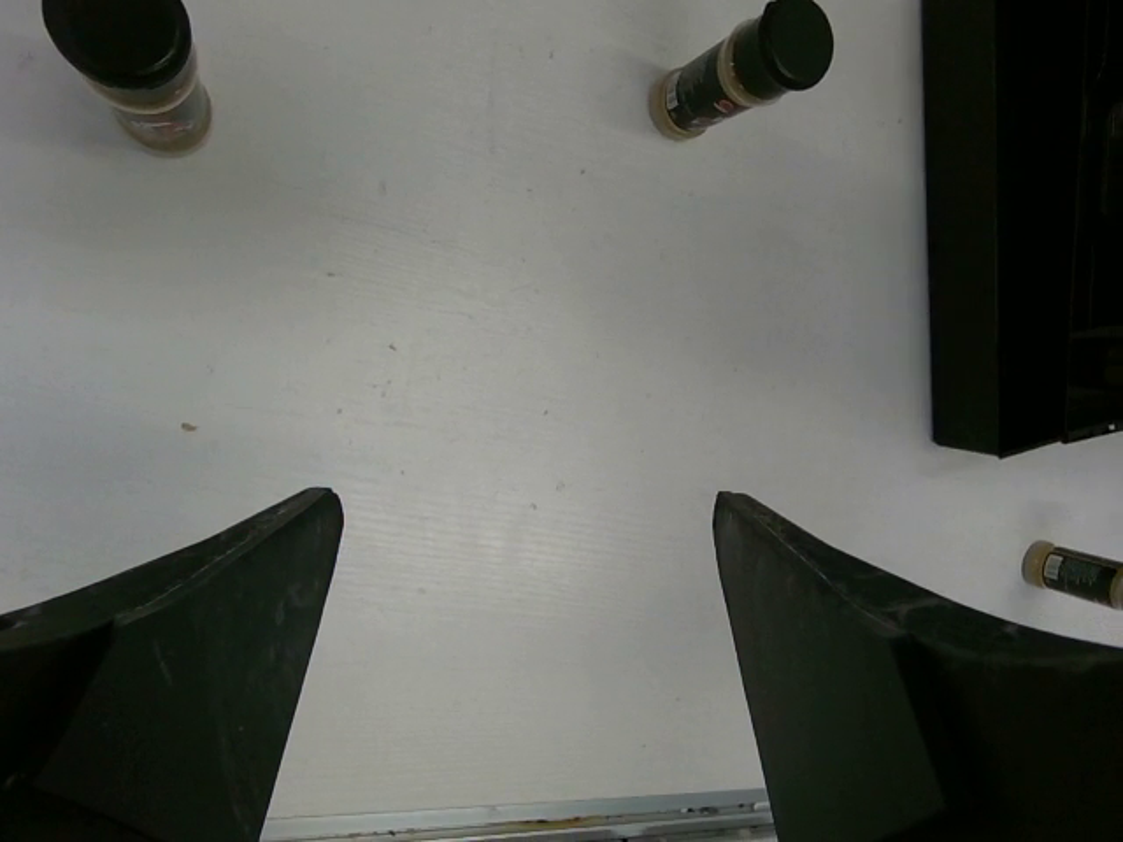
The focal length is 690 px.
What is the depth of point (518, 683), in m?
0.415
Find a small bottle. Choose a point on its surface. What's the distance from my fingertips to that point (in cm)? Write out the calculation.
Where the fingertips would meet: at (523, 505), depth: about 14.9 cm
Small bottle: at (1074, 570), depth: about 54.0 cm
Ahead = object depth - fingertip depth = 54.0 - 14.9 = 39.1 cm
Right of the fingertips: about 42.3 cm
Down from the fingertips: about 9.7 cm
Total distance = sqrt(ahead^2 + right^2 + down^2) = sqrt(39.1^2 + 42.3^2 + 9.7^2) = 58.4 cm
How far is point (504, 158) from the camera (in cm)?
37.2
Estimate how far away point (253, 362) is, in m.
0.339
